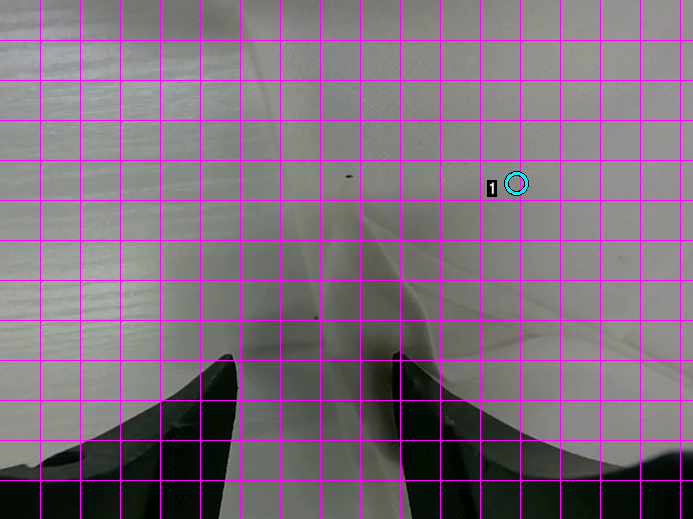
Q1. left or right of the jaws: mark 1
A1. right

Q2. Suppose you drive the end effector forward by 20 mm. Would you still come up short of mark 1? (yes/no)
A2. Yes

